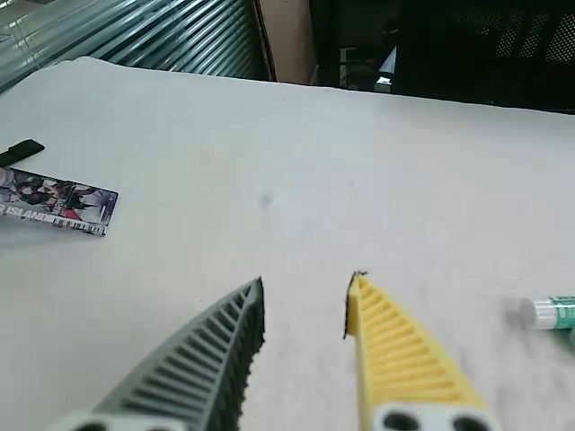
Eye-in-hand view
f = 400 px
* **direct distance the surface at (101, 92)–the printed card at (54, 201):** 0.202 metres
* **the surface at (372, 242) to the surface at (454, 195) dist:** 0.090 metres
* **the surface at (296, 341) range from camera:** 0.254 metres
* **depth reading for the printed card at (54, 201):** 0.331 metres
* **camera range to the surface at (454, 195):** 0.341 metres
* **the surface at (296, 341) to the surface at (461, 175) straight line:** 0.213 metres
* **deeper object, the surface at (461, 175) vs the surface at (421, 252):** the surface at (461, 175)
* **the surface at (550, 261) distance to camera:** 0.288 metres
